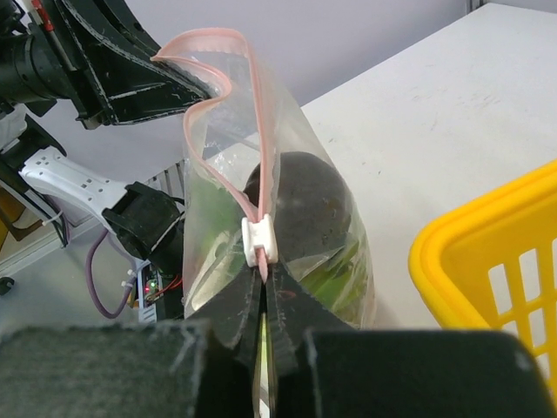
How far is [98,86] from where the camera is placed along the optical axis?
27.9cm

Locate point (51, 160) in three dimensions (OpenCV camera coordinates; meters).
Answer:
(-0.330, -0.070, 0.528)

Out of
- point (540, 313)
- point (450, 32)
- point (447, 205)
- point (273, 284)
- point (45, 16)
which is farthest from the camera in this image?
point (450, 32)

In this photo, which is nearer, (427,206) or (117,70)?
(117,70)

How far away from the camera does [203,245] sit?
6.29 inches

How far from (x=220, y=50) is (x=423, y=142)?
424 millimetres

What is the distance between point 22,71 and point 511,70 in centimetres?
68.2

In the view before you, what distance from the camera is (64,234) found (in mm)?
795

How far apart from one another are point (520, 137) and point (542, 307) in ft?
1.264

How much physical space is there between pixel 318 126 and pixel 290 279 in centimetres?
64.3

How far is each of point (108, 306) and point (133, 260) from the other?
0.286 ft

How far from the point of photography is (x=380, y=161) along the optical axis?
583mm

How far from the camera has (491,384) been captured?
0.098ft

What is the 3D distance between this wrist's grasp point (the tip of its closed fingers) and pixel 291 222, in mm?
21

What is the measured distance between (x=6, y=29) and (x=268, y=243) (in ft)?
1.033

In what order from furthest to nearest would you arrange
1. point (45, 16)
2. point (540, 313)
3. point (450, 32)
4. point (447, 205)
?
point (450, 32) → point (447, 205) → point (45, 16) → point (540, 313)

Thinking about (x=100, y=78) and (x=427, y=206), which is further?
(x=427, y=206)

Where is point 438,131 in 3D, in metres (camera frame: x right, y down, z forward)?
(0.244, -0.118, 0.582)

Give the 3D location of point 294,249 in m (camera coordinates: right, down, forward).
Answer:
(0.006, 0.017, 0.159)

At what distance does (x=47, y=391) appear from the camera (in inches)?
1.13

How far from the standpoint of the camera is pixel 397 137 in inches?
24.03

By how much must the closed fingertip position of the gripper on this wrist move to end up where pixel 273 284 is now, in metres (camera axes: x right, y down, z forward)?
(0.006, 0.002, -0.046)

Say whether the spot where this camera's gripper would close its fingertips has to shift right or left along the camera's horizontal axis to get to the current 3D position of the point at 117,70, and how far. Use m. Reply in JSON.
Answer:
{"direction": "left", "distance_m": 0.114}

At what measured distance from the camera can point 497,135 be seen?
528mm

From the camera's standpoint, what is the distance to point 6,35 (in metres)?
0.293

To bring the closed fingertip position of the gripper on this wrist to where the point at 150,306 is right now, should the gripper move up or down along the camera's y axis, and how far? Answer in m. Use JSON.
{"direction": "down", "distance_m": 0.128}

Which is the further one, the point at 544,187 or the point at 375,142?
the point at 375,142
